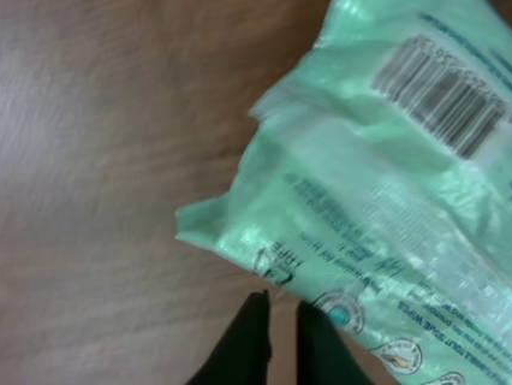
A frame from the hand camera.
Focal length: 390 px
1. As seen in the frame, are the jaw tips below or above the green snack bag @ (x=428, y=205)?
Below.
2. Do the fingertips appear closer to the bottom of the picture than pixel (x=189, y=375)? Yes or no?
No.
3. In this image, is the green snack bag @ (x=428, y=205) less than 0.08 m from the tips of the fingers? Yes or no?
Yes.
